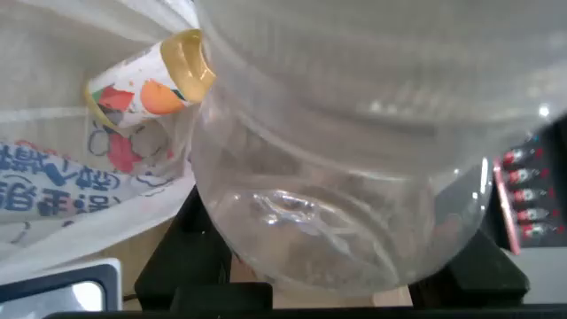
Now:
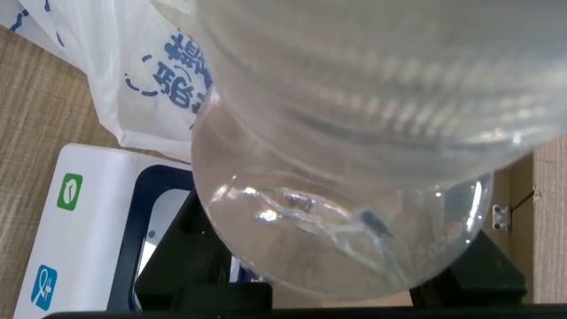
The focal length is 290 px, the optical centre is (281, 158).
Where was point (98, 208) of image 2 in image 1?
out of view
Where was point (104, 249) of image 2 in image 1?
out of view
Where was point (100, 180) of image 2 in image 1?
out of view
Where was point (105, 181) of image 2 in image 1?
out of view
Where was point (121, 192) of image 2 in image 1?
out of view
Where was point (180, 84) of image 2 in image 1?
[18, 189]
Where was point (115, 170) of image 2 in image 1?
out of view
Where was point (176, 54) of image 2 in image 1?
[5, 164]
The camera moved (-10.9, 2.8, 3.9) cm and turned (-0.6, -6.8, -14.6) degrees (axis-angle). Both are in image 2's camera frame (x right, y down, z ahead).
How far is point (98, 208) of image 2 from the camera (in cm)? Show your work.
Match in image 1: out of view, so can't triangulate
Depth by eye ≈ 14.2 cm
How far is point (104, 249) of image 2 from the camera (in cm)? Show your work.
Match in image 1: out of view, so can't triangulate
Depth by eye ≈ 14.1 cm
